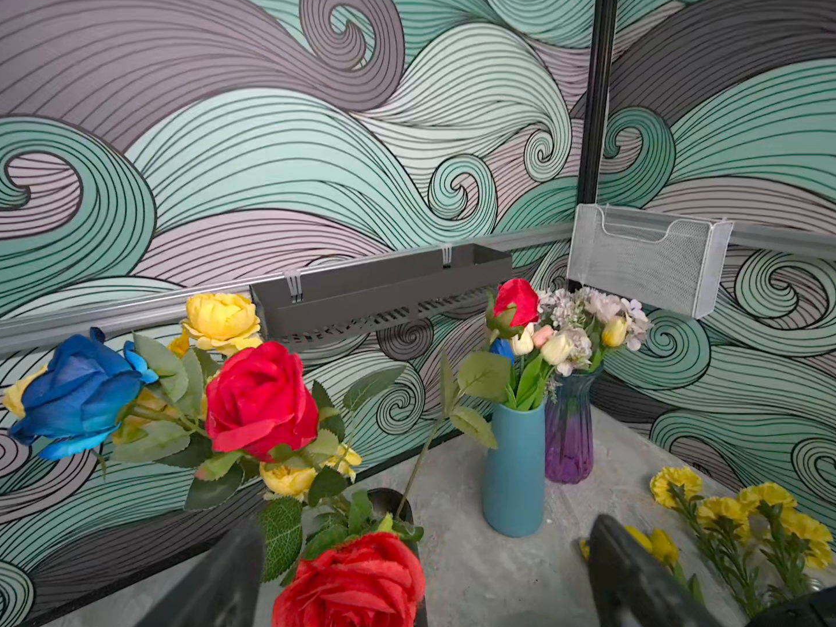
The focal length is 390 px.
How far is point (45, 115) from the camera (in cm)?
43.0
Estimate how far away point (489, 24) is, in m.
0.664
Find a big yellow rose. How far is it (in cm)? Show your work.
Location: (221, 324)
Edge pixels: (221, 294), (221, 353)
Span in pixels = 353 − 294 = 59 px
Physical span ≈ 4.4 cm
Depth = focal length × physical span ÷ span in pixels = 390 × 4.4 ÷ 59 = 29.1 cm
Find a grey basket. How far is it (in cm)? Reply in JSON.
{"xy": [657, 261], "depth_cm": 70.0}
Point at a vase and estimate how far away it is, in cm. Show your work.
Location: (514, 461)
Edge pixels: (485, 471), (543, 471)
Span in pixels = 543 − 485 = 58 px
Physical span ≈ 8.8 cm
Depth = focal length × physical span ÷ span in pixels = 390 × 8.8 ÷ 58 = 59.2 cm
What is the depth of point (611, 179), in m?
0.836
